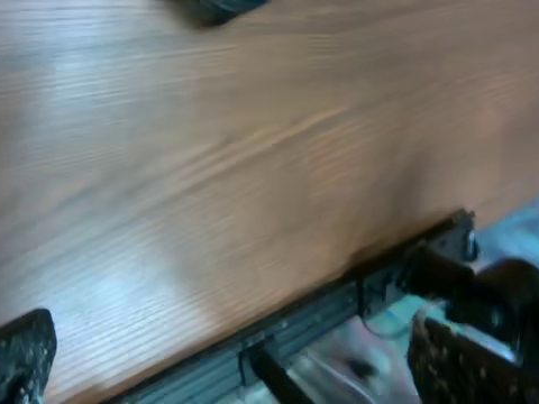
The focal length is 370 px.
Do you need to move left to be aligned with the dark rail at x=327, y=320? No
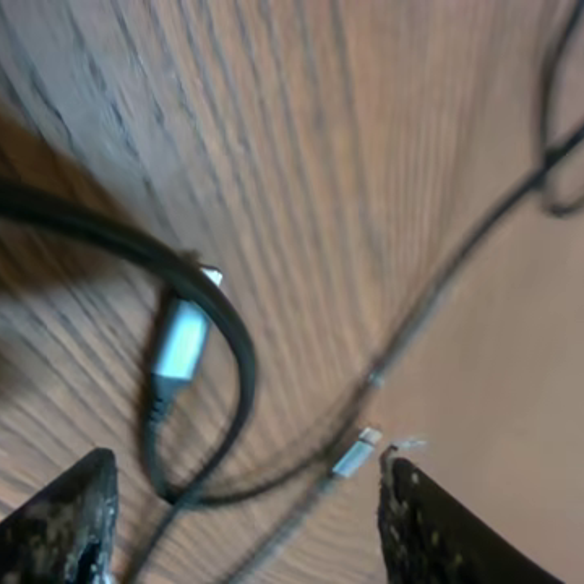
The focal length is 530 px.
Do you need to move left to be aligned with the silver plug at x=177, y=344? Yes
